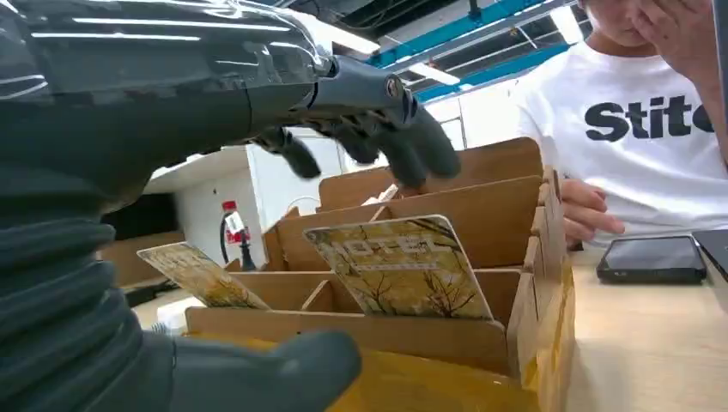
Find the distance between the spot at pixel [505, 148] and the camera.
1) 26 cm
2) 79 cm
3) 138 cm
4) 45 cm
1) 26 cm
